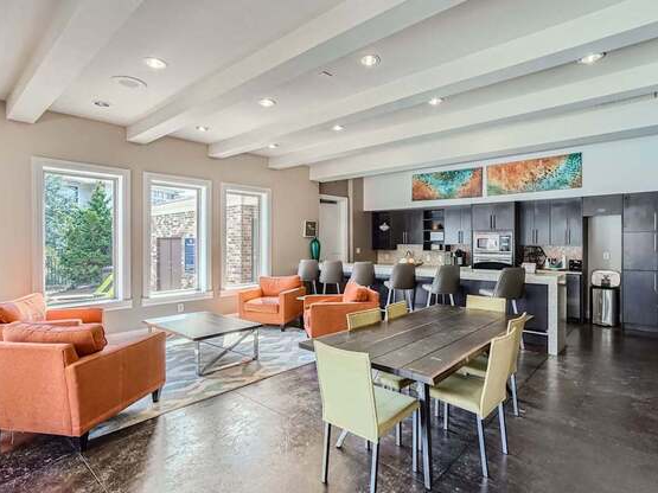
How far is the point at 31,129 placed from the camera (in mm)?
4589

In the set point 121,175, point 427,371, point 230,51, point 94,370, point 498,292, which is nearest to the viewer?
point 427,371

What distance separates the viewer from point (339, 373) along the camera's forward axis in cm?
194

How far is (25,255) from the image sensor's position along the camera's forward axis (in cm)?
458

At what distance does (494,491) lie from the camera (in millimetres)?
2015

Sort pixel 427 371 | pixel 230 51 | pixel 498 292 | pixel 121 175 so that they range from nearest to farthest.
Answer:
pixel 427 371, pixel 230 51, pixel 498 292, pixel 121 175

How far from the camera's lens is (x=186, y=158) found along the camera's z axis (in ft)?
19.6

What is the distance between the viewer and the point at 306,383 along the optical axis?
3594 mm

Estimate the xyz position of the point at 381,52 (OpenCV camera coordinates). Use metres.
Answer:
(0.44, -1.63, 3.13)

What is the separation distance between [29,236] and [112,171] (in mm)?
1248

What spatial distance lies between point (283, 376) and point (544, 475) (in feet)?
7.80

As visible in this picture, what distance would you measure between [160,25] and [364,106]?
2.01 m

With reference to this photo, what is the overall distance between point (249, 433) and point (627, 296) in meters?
5.96

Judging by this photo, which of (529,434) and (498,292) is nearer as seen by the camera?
(529,434)

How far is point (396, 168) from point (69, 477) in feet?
19.0

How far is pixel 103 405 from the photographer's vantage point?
2583 mm

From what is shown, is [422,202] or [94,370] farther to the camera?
[422,202]

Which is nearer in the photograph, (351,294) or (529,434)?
(529,434)

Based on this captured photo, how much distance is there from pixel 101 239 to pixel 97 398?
3378 millimetres

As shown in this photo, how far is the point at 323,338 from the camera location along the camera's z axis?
2570 millimetres

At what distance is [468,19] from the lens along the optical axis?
2.61 metres

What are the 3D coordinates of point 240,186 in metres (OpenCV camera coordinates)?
(-1.54, -1.04, 6.60)

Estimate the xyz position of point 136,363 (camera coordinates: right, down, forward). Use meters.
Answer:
(-1.44, 0.88, 2.88)
